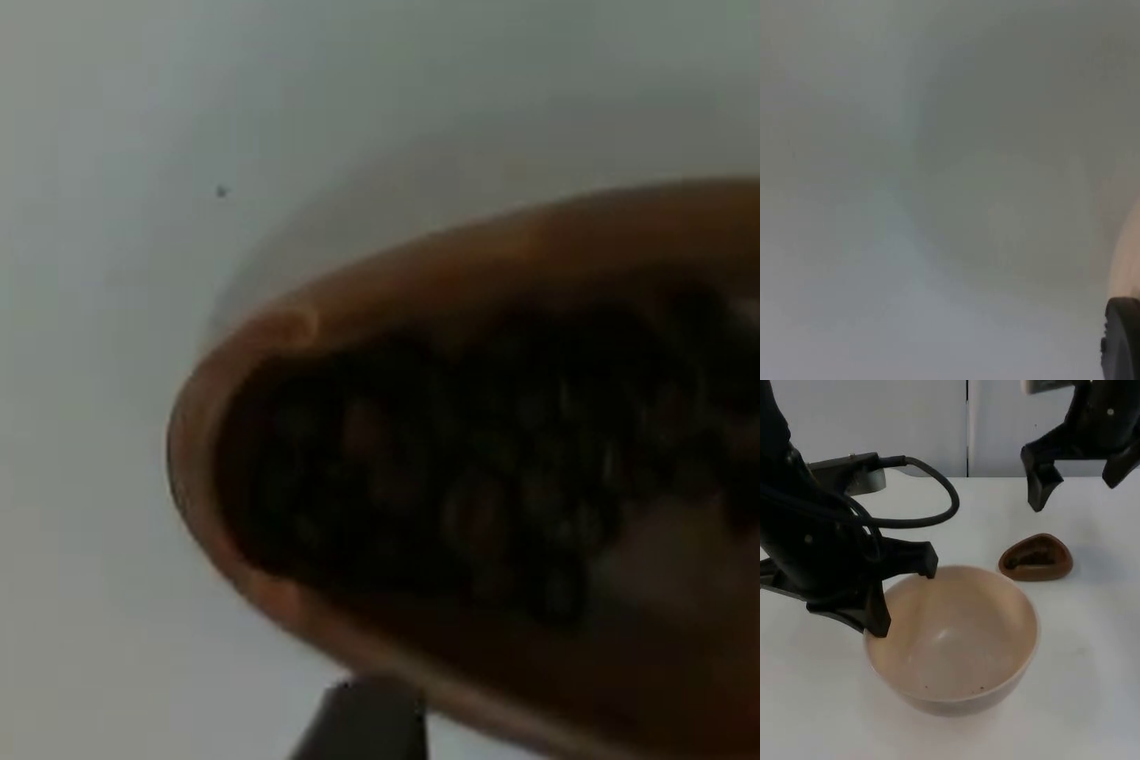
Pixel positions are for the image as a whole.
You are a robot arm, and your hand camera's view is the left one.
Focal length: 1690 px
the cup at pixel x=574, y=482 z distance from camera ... 211 millimetres
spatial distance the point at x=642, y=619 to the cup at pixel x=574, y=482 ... 20 millimetres
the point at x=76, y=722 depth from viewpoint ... 233 millimetres
